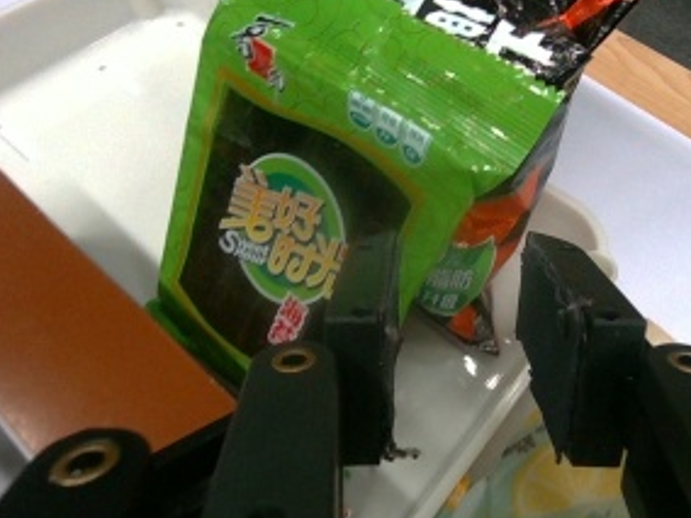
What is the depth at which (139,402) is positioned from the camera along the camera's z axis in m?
0.166

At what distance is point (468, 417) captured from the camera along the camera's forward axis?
21.1 centimetres

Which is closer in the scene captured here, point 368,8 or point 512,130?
point 512,130

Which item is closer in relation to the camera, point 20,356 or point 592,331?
point 592,331

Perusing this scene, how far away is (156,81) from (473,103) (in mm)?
240

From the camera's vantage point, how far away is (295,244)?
0.177m

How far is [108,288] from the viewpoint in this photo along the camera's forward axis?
187 mm

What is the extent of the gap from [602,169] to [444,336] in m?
0.137

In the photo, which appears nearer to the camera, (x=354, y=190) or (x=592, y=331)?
(x=592, y=331)

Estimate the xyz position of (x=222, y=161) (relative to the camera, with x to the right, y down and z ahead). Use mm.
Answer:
(-41, -33, 187)

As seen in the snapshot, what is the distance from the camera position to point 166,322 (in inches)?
9.07

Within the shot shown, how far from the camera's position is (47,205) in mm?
275

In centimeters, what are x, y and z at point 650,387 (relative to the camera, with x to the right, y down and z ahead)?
(3.9, 1.7, 6.3)

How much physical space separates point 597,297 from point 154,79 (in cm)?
30.2

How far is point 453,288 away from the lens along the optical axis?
0.641ft

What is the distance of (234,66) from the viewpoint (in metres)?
0.170

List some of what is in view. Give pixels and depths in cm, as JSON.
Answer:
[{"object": "brown biscuit box", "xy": [27, 317], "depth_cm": 18.3}, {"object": "green seaweed snack packet", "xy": [307, 171], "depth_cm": 16.6}]

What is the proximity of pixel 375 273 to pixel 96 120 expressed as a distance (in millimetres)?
266
